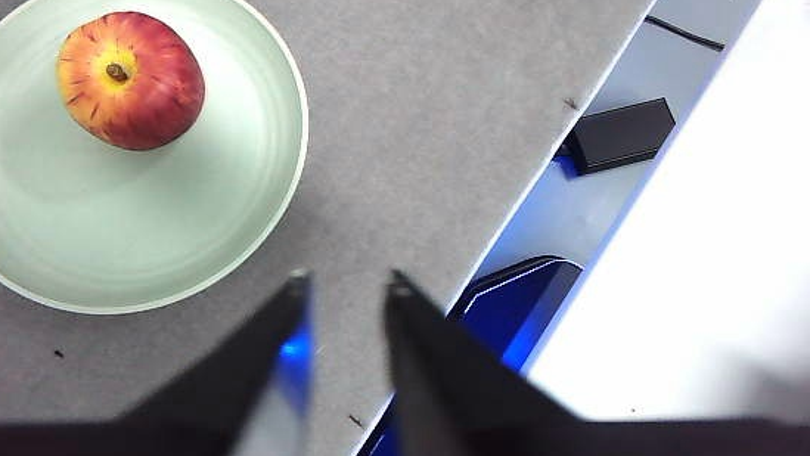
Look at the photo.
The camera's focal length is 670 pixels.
[request] I'd like to know the width of the apple seen at <129, 78>.
a: 0.8 cm
b: 6.7 cm
c: 1.7 cm
d: 3.3 cm
[reply] b
[request] What's the range from the camera to the apple seen at <129, 78>?
a: 32.8 cm
b: 48.0 cm
[reply] a
